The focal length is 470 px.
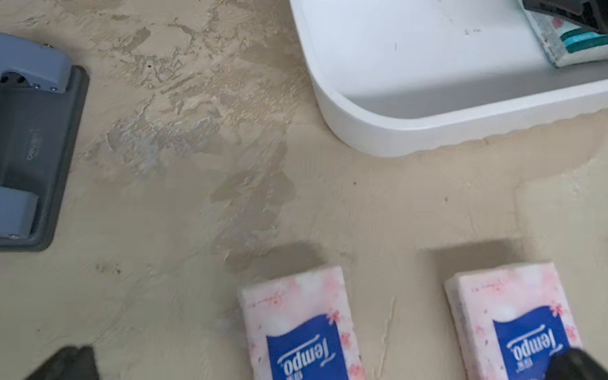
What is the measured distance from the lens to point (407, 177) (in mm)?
277

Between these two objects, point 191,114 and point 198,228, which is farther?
point 191,114

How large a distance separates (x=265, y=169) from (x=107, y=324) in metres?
0.108

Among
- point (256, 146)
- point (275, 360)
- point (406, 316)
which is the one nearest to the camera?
point (275, 360)

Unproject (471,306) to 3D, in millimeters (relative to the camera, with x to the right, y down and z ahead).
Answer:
(79, 49, 230)

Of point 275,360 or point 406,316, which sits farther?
point 406,316

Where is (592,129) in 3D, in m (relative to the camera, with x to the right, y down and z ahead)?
(0.181, -0.036, 0.287)

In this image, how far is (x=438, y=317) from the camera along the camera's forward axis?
255 millimetres

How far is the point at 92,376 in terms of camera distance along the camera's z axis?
0.110 m

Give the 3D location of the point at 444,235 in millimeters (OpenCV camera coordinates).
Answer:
(78, 22, 268)

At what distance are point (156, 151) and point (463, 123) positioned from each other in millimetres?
174

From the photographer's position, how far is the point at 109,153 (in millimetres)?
282

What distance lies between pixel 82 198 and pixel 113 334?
0.072 meters

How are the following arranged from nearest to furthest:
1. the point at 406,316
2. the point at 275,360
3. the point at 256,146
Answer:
the point at 275,360 → the point at 406,316 → the point at 256,146

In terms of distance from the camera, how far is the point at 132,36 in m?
0.307

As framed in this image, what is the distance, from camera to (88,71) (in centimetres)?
29.9

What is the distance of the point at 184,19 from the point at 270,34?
0.059 meters

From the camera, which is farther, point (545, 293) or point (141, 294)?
point (141, 294)

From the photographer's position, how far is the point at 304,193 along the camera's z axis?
275 millimetres

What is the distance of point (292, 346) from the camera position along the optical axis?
0.222 meters

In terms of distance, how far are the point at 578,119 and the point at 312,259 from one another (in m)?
0.188

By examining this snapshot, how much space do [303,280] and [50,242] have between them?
0.140 metres

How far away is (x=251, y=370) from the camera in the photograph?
0.814 feet
